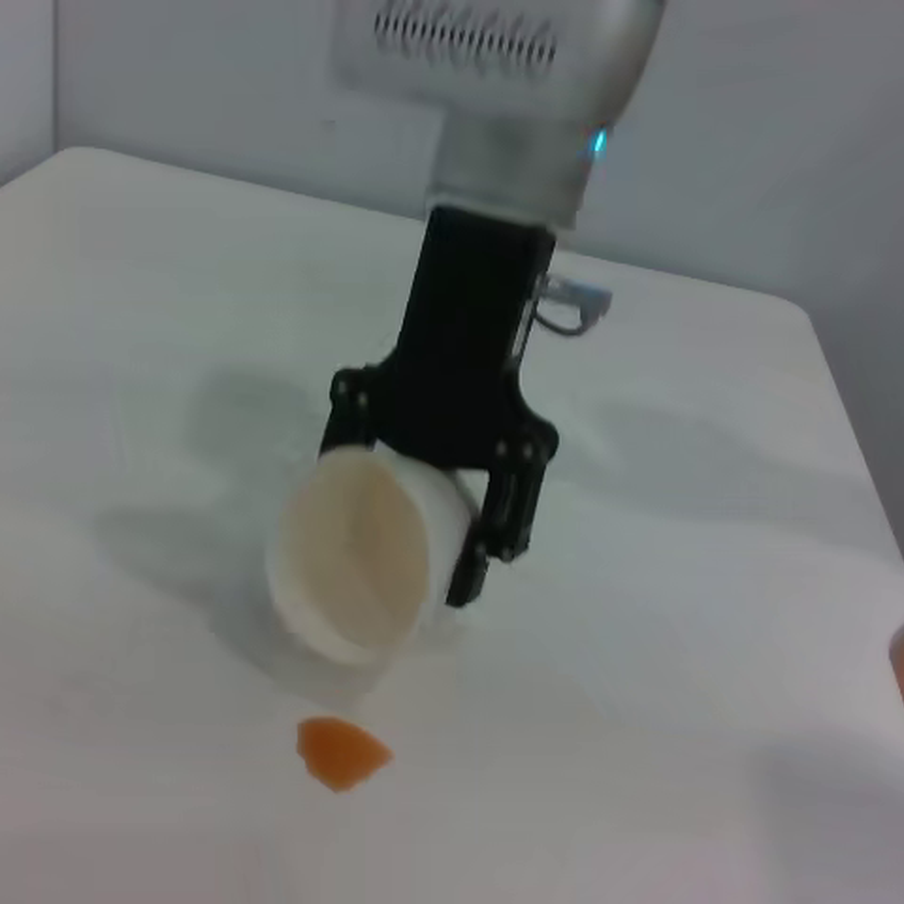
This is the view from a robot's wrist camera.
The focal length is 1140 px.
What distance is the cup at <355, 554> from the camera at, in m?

0.435

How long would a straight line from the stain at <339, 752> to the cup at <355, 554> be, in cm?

7.4

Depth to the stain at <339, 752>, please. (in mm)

407

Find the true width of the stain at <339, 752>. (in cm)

3.1

